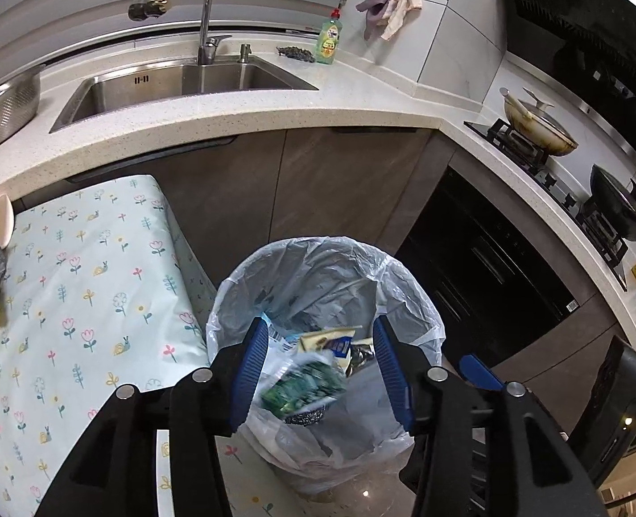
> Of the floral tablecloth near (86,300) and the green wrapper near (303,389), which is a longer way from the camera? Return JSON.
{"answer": "green wrapper"}
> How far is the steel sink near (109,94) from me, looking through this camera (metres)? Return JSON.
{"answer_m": 0.513}
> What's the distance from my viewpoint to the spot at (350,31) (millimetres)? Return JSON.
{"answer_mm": 799}
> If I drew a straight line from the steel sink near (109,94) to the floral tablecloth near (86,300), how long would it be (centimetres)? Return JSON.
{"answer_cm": 70.5}
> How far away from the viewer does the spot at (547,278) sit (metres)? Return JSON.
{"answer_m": 0.569}
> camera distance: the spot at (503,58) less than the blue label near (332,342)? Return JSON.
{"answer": false}
